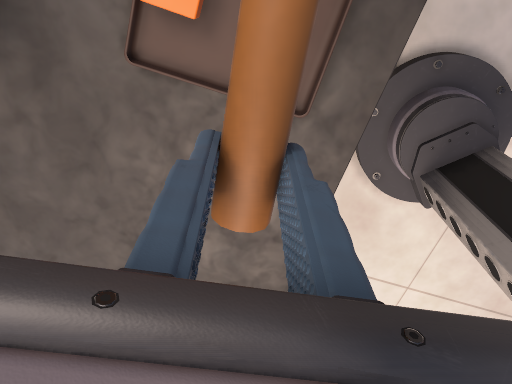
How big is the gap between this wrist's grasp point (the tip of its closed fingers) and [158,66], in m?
0.23

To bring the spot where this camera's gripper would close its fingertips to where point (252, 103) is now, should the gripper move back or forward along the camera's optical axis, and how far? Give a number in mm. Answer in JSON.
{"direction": "back", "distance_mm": 44}

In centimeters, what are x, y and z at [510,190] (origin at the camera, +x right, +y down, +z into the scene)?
(60.7, -0.4, 92.4)

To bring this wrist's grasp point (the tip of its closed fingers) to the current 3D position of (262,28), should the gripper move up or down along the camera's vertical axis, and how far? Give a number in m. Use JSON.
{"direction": "up", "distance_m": 0.045}

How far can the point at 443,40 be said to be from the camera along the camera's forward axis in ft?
3.69

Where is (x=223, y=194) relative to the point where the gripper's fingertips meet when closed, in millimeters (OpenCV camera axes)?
(-12, 20, -21)

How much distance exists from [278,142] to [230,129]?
22 millimetres

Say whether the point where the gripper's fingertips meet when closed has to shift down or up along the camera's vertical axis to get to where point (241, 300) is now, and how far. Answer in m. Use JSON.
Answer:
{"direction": "down", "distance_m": 0.040}

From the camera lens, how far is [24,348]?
0.06m

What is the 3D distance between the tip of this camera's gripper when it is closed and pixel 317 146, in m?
0.24

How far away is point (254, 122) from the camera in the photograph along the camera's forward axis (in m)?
0.17

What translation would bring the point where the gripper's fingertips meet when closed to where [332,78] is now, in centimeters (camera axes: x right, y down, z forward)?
(8.2, -9.8, 19.1)

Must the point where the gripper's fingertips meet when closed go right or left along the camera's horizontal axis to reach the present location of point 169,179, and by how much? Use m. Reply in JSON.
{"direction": "left", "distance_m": 0.028}

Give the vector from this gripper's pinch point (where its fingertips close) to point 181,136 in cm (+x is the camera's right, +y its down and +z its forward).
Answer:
(-7.8, -4.3, 21.9)

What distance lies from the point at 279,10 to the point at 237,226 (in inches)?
3.83

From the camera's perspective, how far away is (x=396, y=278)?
4.974 ft

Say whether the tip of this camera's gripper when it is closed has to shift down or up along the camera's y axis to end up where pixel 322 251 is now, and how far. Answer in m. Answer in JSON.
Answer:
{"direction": "down", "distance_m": 0.036}

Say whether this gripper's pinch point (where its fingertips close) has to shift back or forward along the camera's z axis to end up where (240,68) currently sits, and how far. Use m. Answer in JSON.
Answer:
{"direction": "back", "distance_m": 0.046}

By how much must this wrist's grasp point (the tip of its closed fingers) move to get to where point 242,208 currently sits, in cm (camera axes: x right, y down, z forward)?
(-0.3, 2.6, -2.2)

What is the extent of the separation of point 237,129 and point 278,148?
2.1 centimetres
